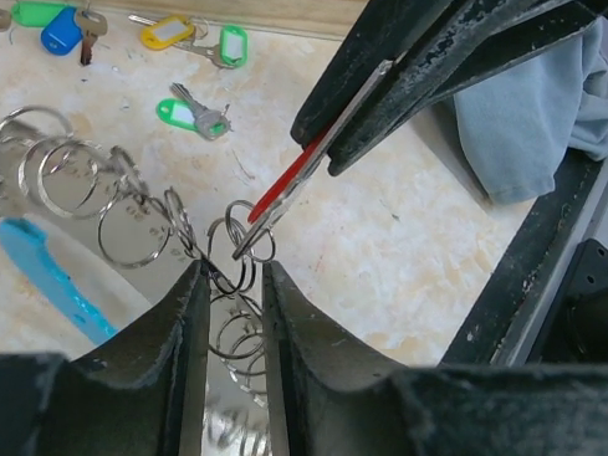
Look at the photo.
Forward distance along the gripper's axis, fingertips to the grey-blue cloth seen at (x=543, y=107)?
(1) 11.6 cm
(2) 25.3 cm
2
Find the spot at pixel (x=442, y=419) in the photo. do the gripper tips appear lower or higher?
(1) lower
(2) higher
2
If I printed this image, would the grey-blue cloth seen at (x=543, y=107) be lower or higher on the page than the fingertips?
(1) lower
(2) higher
2
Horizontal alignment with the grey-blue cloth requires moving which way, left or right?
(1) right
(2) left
1
